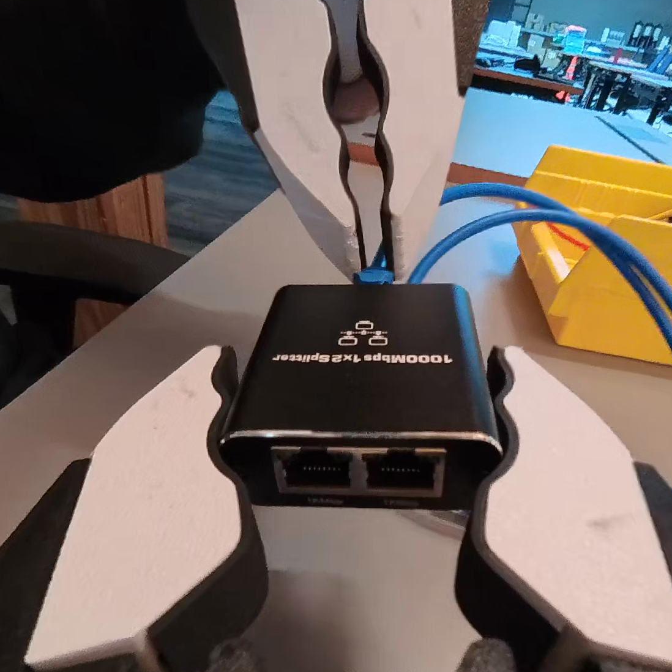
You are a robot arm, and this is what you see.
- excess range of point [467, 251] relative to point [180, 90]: 21.0 centimeters.
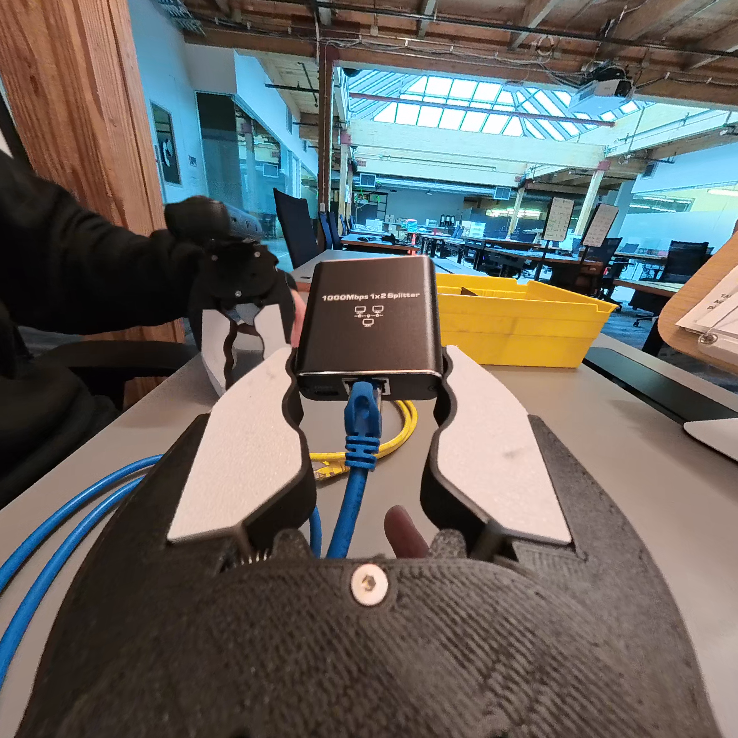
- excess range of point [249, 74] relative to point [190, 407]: 435.7 centimeters.
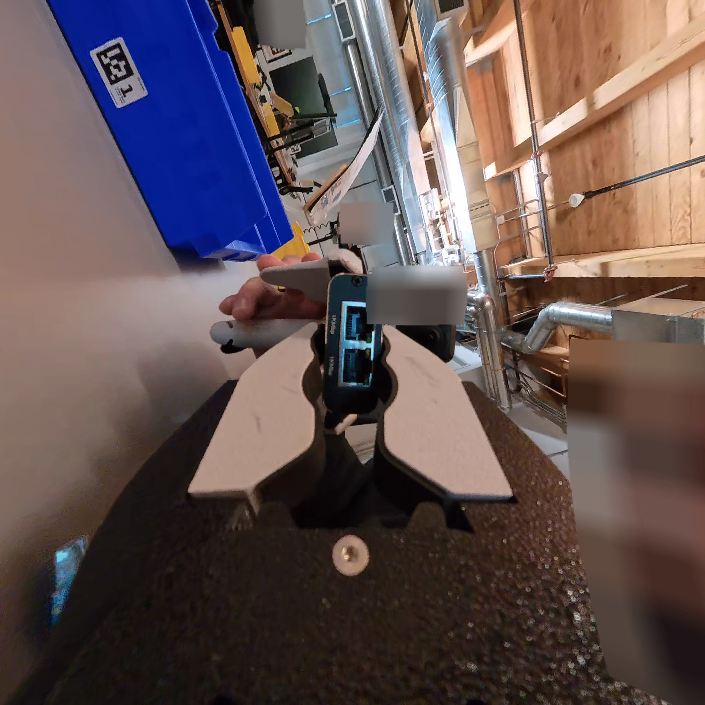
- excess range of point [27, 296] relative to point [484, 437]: 6.7 centimeters.
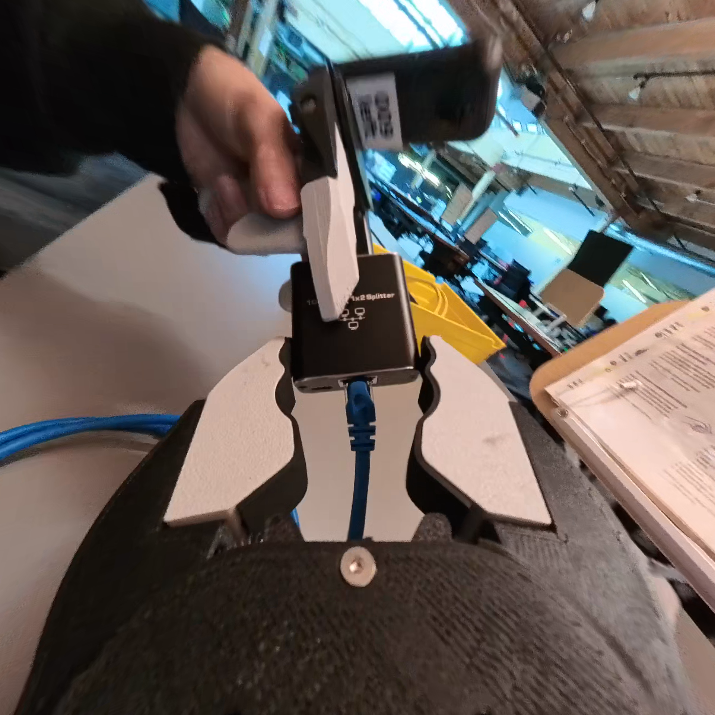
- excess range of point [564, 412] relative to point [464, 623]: 32.4 centimeters.
